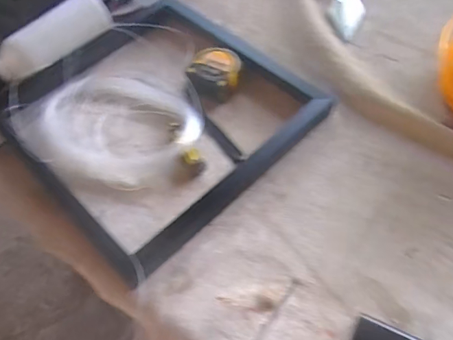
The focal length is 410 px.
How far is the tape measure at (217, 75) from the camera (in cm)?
57.0
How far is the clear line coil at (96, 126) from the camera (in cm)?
53.6
